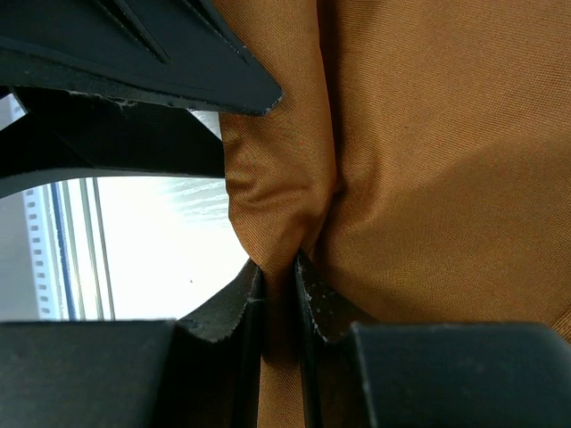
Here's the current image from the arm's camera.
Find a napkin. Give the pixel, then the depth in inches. (428, 134), 4.7 inches
